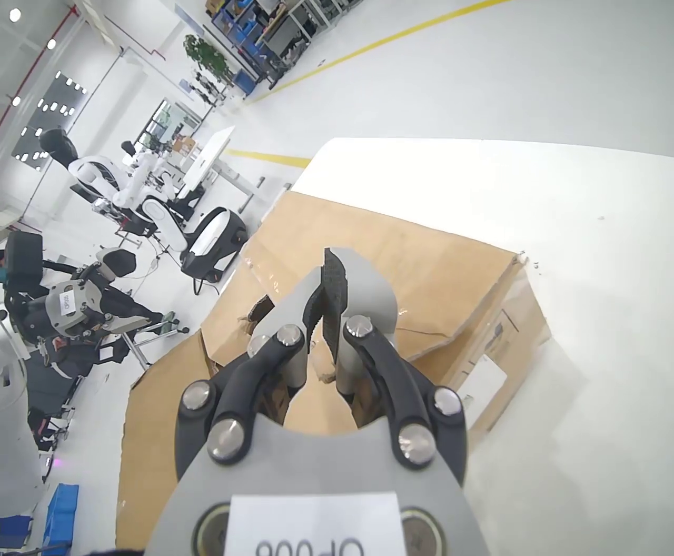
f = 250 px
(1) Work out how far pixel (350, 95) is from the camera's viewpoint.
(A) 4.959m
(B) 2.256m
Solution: B
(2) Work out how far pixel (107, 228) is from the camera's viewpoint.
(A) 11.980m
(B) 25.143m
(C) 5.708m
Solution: C
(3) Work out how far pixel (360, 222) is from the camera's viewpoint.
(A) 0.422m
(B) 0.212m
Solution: B
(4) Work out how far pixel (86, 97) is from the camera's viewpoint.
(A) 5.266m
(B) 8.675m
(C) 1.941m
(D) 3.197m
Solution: A
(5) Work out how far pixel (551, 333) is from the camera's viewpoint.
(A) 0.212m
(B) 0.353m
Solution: A
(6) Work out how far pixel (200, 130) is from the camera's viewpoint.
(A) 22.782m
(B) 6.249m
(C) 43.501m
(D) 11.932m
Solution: B
